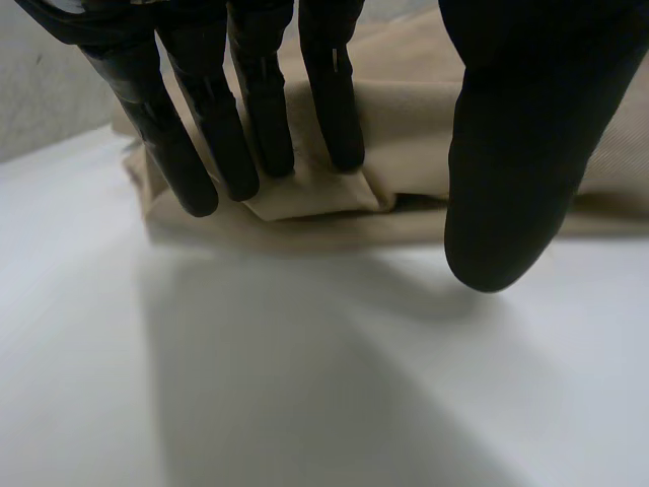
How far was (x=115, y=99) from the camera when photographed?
1.853 ft

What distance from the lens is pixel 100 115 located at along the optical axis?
1.846 ft

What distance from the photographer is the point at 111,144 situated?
0.44 meters

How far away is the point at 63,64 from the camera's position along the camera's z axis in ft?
1.71

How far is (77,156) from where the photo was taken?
0.43 meters

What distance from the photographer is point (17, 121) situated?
520 millimetres
